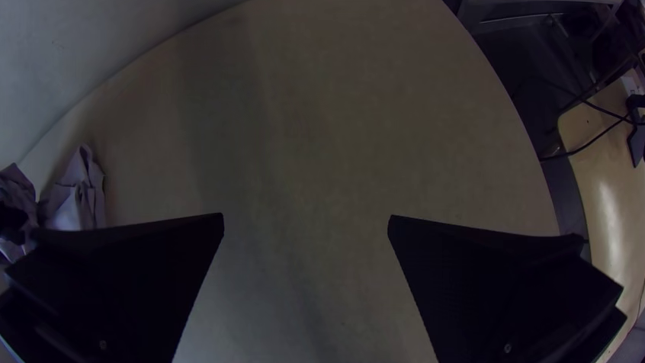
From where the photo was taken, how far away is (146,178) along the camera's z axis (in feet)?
0.989

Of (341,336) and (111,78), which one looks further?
(111,78)

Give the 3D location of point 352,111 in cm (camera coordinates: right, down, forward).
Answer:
(3.4, -7.7, 28.4)

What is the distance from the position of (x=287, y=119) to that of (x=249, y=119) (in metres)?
0.047

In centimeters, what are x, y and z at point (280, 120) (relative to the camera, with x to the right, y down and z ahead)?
(-4.7, -6.9, 29.2)

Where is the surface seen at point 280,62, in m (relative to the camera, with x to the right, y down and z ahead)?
(-0.052, -0.150, 0.306)

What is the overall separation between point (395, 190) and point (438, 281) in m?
0.195

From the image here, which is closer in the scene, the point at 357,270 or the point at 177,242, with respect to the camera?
the point at 177,242

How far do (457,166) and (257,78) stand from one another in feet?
0.855

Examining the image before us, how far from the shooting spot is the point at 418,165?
0.872 ft

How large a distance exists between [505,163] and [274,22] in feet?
1.178

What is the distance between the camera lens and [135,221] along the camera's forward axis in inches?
11.50

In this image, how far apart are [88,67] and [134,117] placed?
0.191 m

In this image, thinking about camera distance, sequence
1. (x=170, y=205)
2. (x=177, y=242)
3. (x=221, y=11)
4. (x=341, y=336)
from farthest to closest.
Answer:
(x=221, y=11) > (x=170, y=205) > (x=341, y=336) > (x=177, y=242)

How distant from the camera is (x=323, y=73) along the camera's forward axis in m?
0.297

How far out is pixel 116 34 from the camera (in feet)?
0.951

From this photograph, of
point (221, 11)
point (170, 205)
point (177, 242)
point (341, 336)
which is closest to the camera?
point (177, 242)

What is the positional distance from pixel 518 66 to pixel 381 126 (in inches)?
20.32

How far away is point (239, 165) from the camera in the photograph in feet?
0.947

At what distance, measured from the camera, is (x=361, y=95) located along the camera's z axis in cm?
28.6

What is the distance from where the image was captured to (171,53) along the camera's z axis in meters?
0.336

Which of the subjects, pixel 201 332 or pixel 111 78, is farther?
pixel 111 78

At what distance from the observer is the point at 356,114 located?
0.283 m
